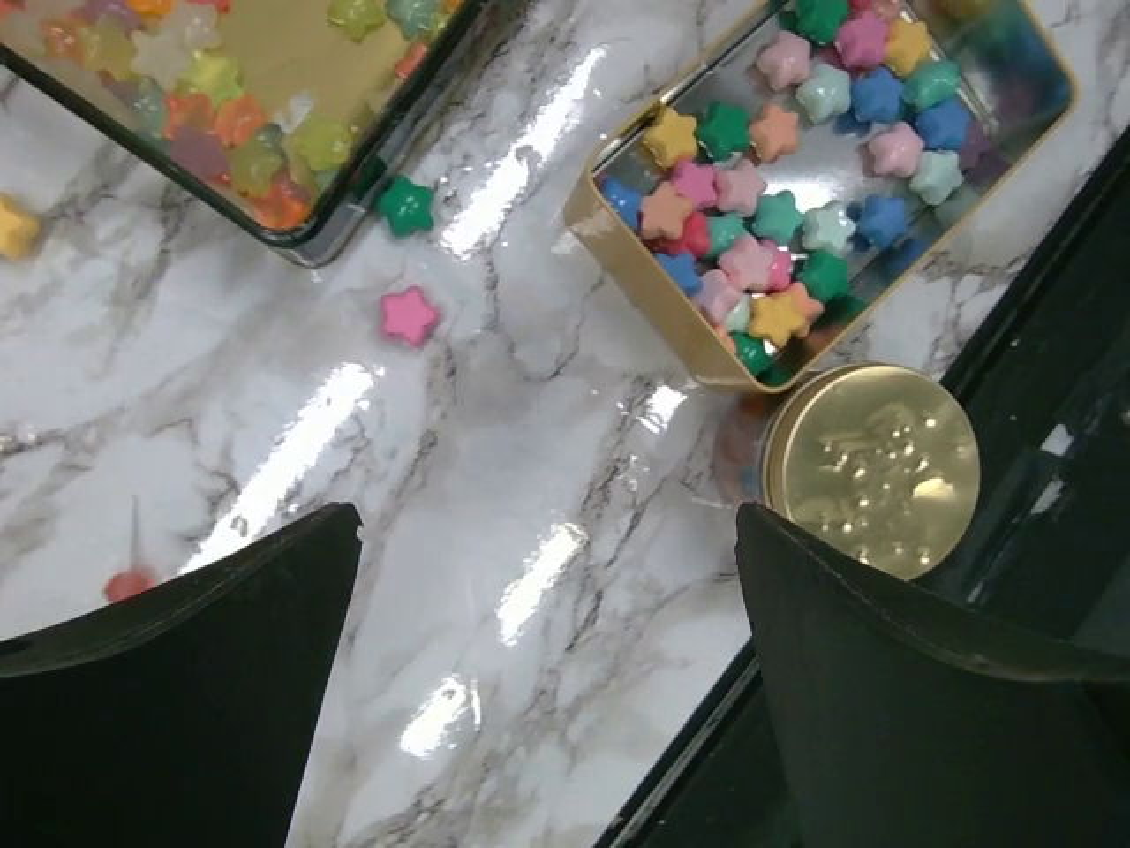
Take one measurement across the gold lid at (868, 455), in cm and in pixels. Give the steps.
Physical span ~ 8.4 cm
Endpoints: (781, 412), (974, 508)
Apparent span = sqrt((974 - 781)**2 + (508 - 412)**2) = 216 px
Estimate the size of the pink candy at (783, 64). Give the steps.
Physical span ~ 2.2 cm
Endpoints: (769, 79), (806, 41)
Apparent span = sqrt((806 - 769)**2 + (79 - 41)**2) = 53 px
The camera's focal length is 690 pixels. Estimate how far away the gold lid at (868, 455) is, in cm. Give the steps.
Depth = focal length * physical span / apparent span = 690 * 8.4 / 216 = 26.8 cm
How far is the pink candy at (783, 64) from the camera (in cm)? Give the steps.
Depth = focal length * physical span / apparent span = 690 * 2.2 / 53 = 28.6 cm
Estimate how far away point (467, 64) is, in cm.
28.6
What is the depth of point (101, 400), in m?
0.266
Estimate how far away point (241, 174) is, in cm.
26.1
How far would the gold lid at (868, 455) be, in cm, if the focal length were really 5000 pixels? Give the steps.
Depth = focal length * physical span / apparent span = 5000 * 8.4 / 216 = 194.4 cm
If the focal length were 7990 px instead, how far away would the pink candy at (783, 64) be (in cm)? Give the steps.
Depth = focal length * physical span / apparent span = 7990 * 2.2 / 53 = 331.7 cm
